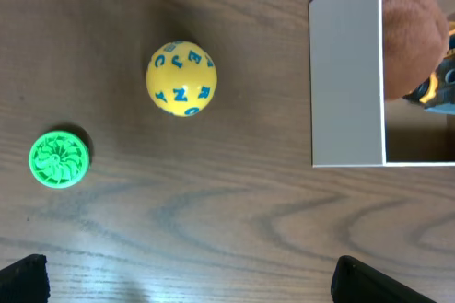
Q: Tearing strips off a print of this image starting at its bottom, which of the ball seen at [180, 74] or the green disc seen at [58, 156] is torn away first?
A: the green disc
Q: If the camera photo were rotated 360 degrees, which side of the ball seen at [180, 74] would the green disc seen at [58, 156] appear on: left or right?
A: left
Q: Which of the green disc seen at [58, 156] or the ball seen at [180, 74] leaves more empty space between itself and the top of the image?
A: the green disc
